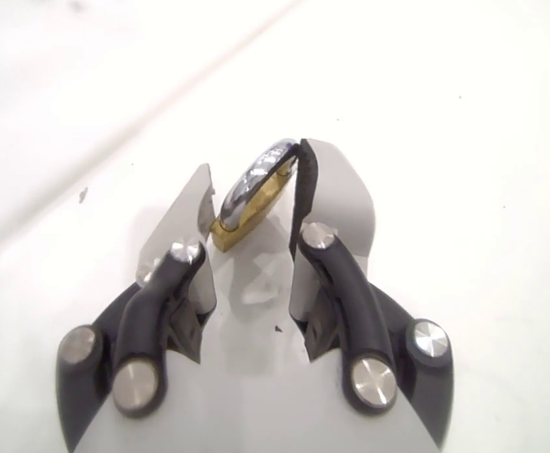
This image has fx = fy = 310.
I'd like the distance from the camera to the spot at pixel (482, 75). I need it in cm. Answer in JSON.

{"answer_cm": 20.2}

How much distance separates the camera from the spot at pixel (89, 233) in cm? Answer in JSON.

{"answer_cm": 14.0}

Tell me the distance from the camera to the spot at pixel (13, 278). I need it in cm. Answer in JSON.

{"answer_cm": 13.1}

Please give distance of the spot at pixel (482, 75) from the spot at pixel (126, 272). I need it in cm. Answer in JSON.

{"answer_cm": 25.1}

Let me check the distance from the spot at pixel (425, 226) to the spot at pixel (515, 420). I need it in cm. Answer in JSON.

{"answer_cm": 9.7}

